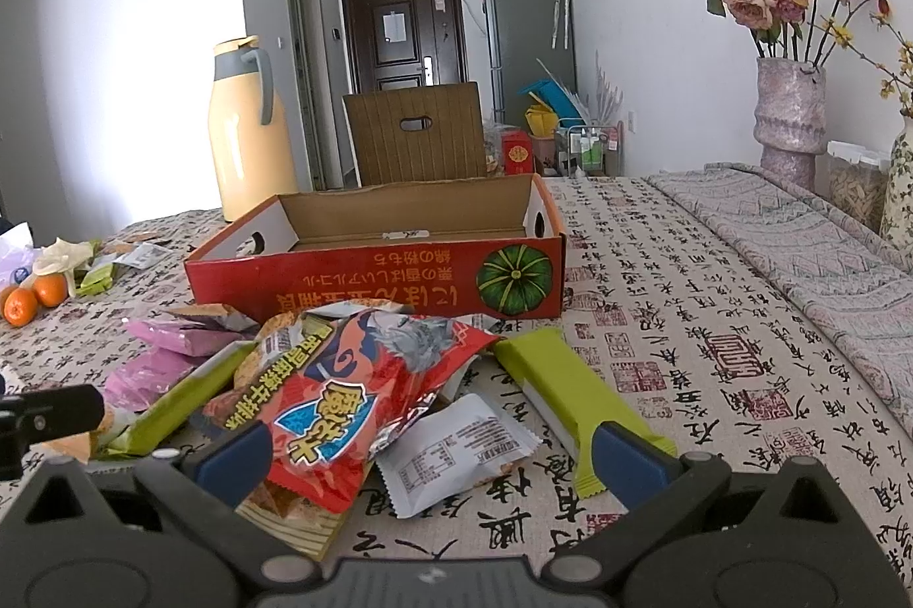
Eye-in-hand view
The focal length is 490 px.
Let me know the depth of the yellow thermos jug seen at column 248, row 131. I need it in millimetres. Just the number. 714
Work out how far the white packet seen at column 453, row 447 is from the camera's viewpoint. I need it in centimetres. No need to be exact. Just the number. 24
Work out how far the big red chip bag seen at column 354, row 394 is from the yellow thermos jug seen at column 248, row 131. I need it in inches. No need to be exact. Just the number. 25
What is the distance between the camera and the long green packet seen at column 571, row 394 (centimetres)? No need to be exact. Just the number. 27
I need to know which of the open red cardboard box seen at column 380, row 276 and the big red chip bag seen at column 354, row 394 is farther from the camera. open red cardboard box
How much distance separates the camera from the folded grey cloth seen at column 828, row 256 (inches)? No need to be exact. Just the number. 17
